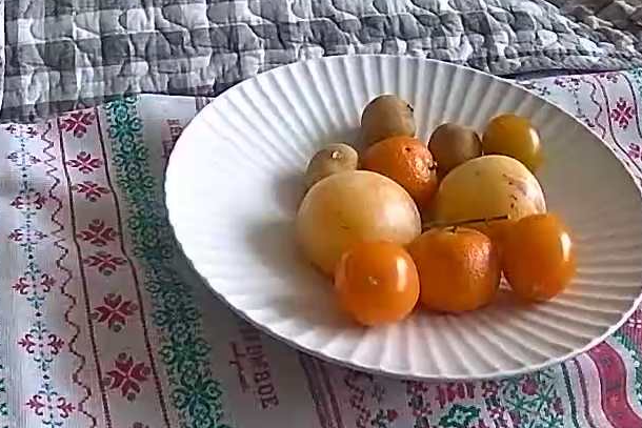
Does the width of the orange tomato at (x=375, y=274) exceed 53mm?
no
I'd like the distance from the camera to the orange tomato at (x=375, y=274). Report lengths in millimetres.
273
